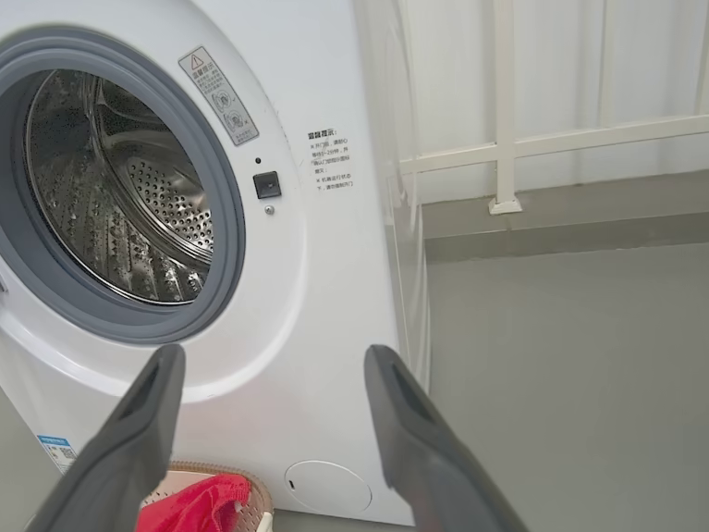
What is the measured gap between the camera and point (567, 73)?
0.954 metres

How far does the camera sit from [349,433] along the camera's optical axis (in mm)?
458

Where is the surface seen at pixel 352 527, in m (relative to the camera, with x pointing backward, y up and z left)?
(-0.532, -0.308, 0.001)

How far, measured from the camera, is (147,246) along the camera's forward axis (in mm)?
650

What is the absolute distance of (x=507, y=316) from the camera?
0.866 metres

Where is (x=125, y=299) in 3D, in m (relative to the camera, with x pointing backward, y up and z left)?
(-0.525, -0.041, 0.283)

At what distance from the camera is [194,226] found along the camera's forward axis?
696mm

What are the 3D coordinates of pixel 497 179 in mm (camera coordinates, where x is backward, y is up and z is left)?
(-1000, 175, -284)

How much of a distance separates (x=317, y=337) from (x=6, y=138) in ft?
1.252

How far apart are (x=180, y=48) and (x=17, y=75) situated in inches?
6.40

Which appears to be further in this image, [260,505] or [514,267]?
[514,267]

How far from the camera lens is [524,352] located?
0.783 m

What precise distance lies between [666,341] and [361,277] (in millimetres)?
600

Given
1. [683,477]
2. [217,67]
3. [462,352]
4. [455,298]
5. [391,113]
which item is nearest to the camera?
[217,67]

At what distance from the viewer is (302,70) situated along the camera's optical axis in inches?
12.39

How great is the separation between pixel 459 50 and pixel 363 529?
32.82 inches

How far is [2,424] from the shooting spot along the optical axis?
0.789m

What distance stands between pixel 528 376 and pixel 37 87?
74.2 centimetres

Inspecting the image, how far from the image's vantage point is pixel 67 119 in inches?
21.47

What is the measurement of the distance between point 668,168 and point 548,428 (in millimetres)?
690

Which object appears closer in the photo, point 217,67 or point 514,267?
point 217,67

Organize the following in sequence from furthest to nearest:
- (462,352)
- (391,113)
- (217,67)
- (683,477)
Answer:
(462,352) → (683,477) → (391,113) → (217,67)

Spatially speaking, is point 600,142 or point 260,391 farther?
point 600,142
